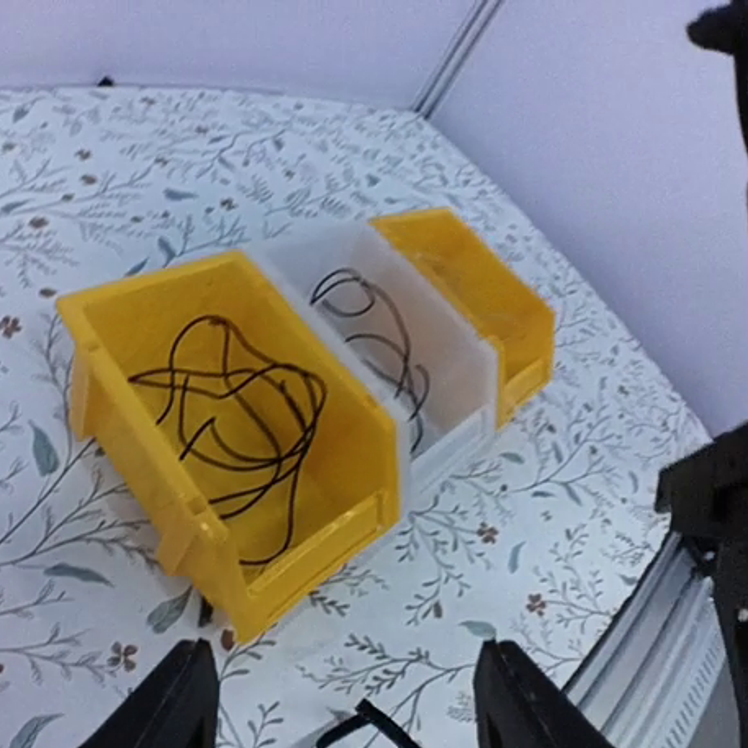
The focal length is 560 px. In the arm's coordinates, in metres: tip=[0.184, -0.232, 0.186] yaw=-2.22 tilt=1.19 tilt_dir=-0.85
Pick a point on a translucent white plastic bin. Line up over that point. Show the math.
Translucent white plastic bin: at (432, 342)
Going straight down, the gripper lands at: (170, 723)
Offset right in the picture ≈ 0.129 m
Offset up in the picture ≈ 0.250 m
Picture right, in the arm's axes = (cos(yaw), sin(yaw)) = (cos(-2.22), sin(-2.22)) = (-0.605, -0.797)
Picture up, in the arm's axes = (-sin(yaw), cos(yaw)) = (0.797, -0.605)
Move = offset right × picture right + offset up × picture up = 0.129 × (-0.605, -0.797) + 0.250 × (0.797, -0.605) = (0.121, -0.254) m
Target = tip + move = (0.184, -0.232) + (0.121, -0.254) = (0.305, -0.486) m
Distance to move = √(0.121² + (-0.254)²) = 0.281 m
Lined up before moving (within 0.02 m)? 0.281 ≥ 0.02, so no
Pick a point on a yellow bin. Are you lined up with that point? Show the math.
Yellow bin: at (192, 495)
Going straight down, the gripper lands at: (170, 723)
Offset right in the picture ≈ -0.016 m, ignoring height (the point only appears right of the landing spot because of the viewpoint)
Offset up in the picture ≈ 0.083 m
Picture right, in the arm's axes = (cos(yaw), sin(yaw)) = (cos(-2.22), sin(-2.22)) = (-0.605, -0.797)
Picture up, in the arm's axes = (-sin(yaw), cos(yaw)) = (0.797, -0.605)
Move = offset right × picture right + offset up × picture up = -0.016 × (-0.605, -0.797) + 0.083 × (0.797, -0.605) = (0.076, -0.037) m
Target = tip + move = (0.184, -0.232) + (0.076, -0.037) = (0.260, -0.269) m
Distance to move = √(0.076² + (-0.037)²) = 0.085 m
Lined up (within 0.02 m)? 0.085 ≥ 0.02, so no
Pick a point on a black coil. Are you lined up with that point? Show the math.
Black coil: at (279, 462)
Going straight down, the gripper lands at: (170, 723)
Offset right in the picture ≈ 0.041 m
Offset up in the picture ≈ 0.151 m
Picture right, in the arm's axes = (cos(yaw), sin(yaw)) = (cos(-2.22), sin(-2.22)) = (-0.605, -0.797)
Picture up, in the arm's axes = (-sin(yaw), cos(yaw)) = (0.797, -0.605)
Move = offset right × picture right + offset up × picture up = 0.041 × (-0.605, -0.797) + 0.151 × (0.797, -0.605) = (0.096, -0.124) m
Target = tip + move = (0.184, -0.232) + (0.096, -0.124) = (0.280, -0.356) m
Distance to move = √(0.096² + (-0.124)²) = 0.157 m
Lined up (within 0.02 m)? 0.157 ≥ 0.02, so no
